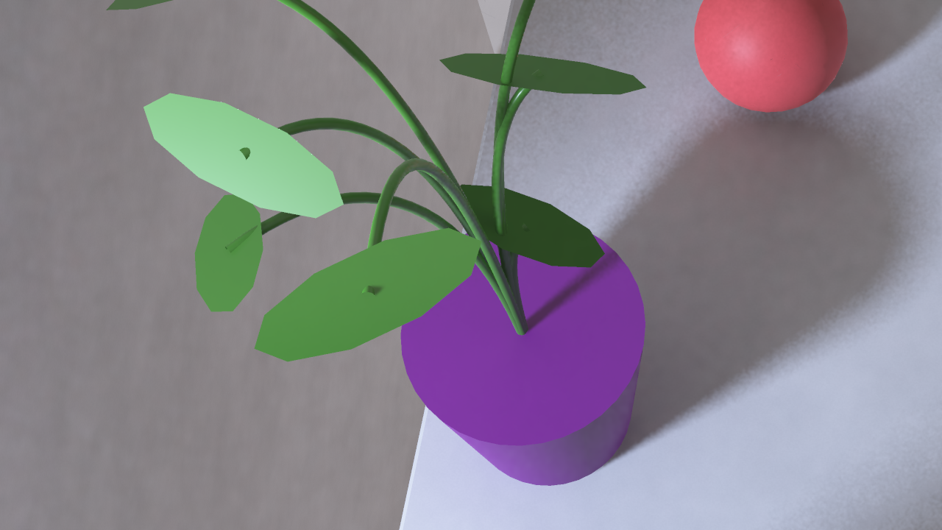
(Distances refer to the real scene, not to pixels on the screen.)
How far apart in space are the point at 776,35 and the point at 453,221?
0.945 meters

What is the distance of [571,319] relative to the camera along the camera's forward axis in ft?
4.025

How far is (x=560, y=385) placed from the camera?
1.216m

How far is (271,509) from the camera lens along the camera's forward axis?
72.27 inches

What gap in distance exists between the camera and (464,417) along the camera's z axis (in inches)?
47.91

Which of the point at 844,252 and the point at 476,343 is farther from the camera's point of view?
the point at 844,252

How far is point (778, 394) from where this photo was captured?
1.296 m

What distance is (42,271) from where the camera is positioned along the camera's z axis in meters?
1.407

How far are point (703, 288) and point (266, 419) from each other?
53.6 cm

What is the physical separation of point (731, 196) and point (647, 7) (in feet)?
0.339

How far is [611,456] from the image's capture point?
1.294 meters

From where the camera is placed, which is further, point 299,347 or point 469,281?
point 469,281

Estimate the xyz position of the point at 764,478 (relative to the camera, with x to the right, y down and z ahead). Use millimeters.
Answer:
(123, 90, 1282)

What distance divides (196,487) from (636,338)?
520 mm

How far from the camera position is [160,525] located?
162.6 cm

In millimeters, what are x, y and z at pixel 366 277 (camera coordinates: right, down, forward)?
(-32, 4, 923)
